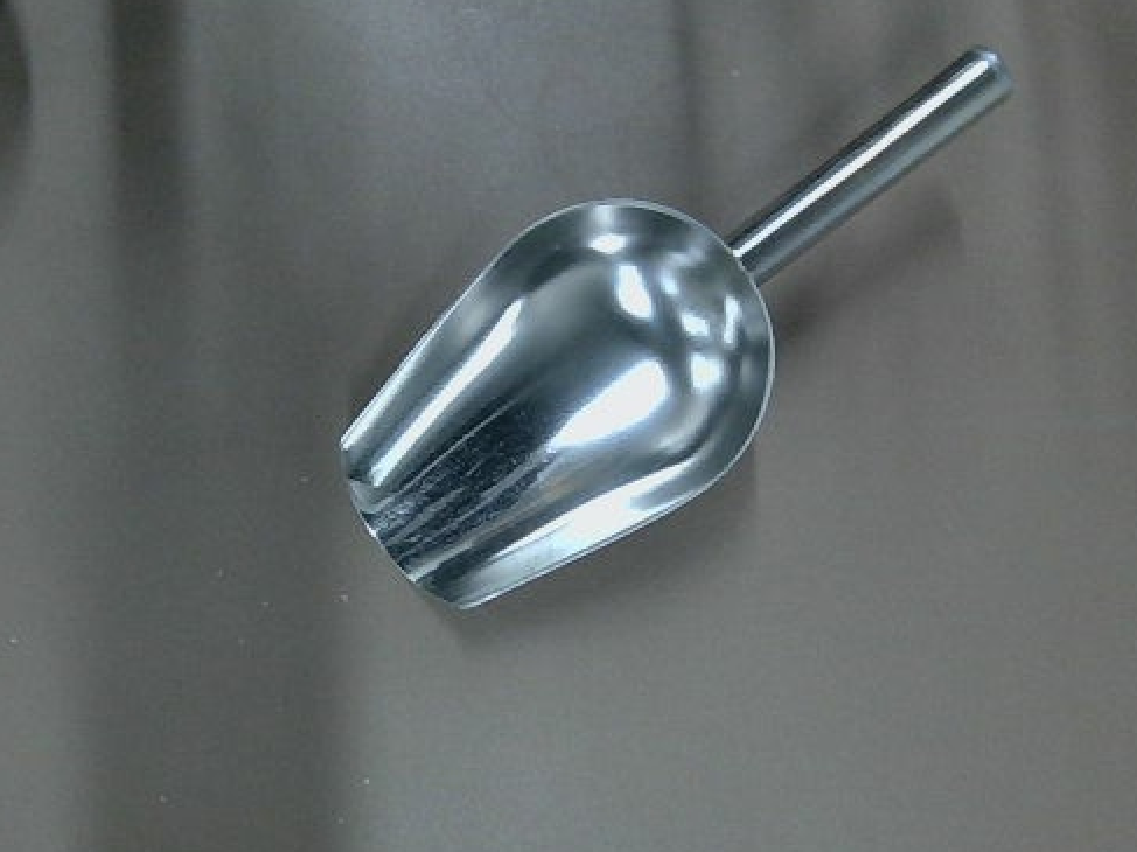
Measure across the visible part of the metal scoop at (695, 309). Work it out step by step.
Real size ≈ 7.8 cm
Edges: (589, 203), (769, 383)
Apparent size = sqrt((769 - 589)^2 + (383 - 203)^2) = 255 px
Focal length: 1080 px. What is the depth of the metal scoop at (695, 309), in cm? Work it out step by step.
Depth = focal length * real size / apparent size = 1080 * 7.8 / 255 = 33.0 cm
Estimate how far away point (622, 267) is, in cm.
34.2
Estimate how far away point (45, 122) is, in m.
0.375
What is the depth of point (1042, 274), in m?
0.370
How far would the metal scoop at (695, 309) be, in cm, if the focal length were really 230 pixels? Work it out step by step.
Depth = focal length * real size / apparent size = 230 * 7.8 / 255 = 7.0 cm
